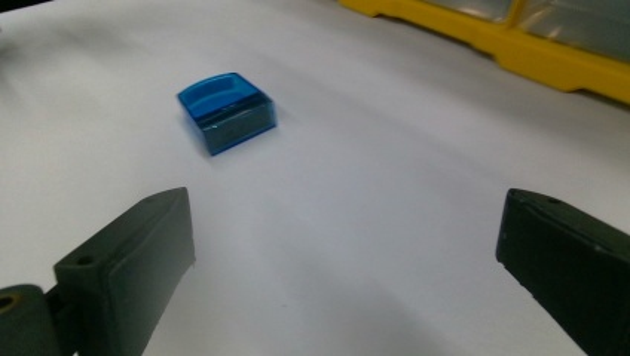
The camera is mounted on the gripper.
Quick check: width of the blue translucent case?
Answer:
1.9 inches
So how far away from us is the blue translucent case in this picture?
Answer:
8.2 inches
